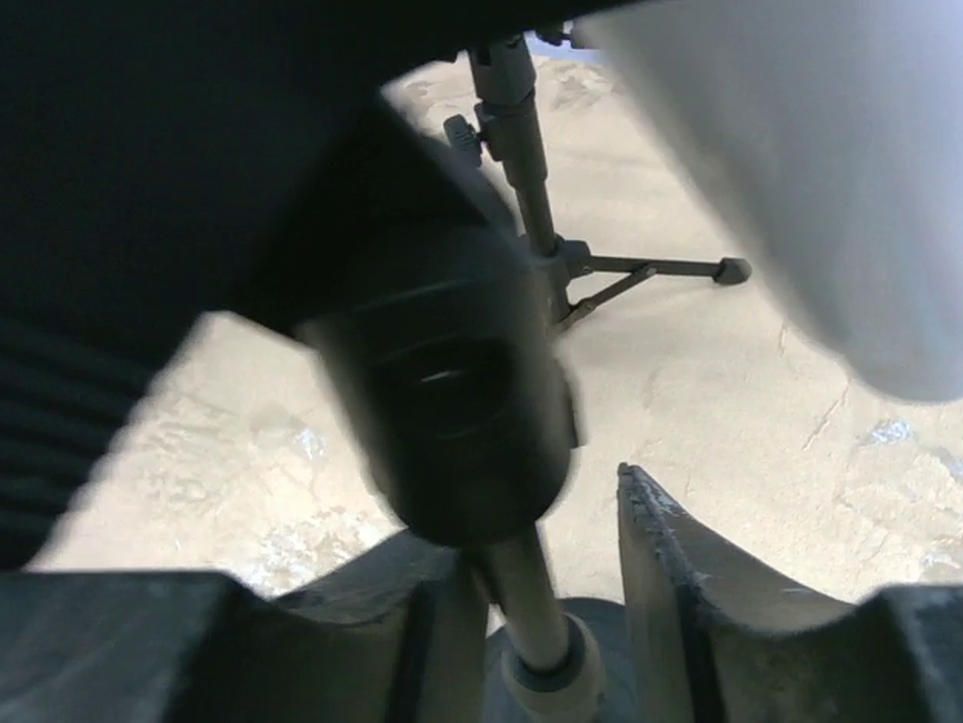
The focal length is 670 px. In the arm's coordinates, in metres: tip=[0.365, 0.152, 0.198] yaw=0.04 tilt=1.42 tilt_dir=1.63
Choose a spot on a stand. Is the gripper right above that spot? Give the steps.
Stand: at (506, 131)
Spot straight below the gripper: (618, 653)
Offset right in the image ≈ -0.024 m
Offset up in the image ≈ 0.159 m
Image right, in the arm's axes = (cos(yaw), sin(yaw)) = (cos(0.04), sin(0.04)) = (0.999, 0.040)
Image up, in the arm's axes = (-sin(yaw), cos(yaw)) = (-0.040, 0.999)
Move = offset right × image right + offset up × image up = -0.024 × (0.999, 0.040) + 0.159 × (-0.040, 0.999) = (-0.030, 0.158) m
Target = tip + move = (0.365, 0.152) + (-0.030, 0.158) = (0.335, 0.310) m
Length of the move = √((-0.030)² + 0.158²) = 0.161 m
Lined up (within 0.02 m)? 0.161 ≥ 0.02, so no
